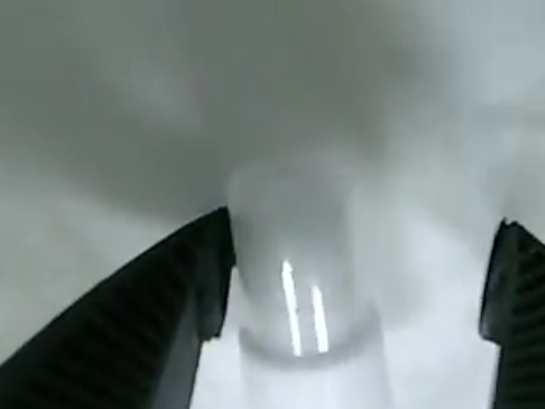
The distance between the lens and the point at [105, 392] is 97 mm.
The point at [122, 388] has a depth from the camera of 98 mm.
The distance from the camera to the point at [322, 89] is 122 mm.
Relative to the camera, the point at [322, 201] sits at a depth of 132 mm.
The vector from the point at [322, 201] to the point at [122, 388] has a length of 49 mm.
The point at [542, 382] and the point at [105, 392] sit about 53 mm from each other.
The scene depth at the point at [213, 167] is 129 mm.
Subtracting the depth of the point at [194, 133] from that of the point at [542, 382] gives -30 mm.
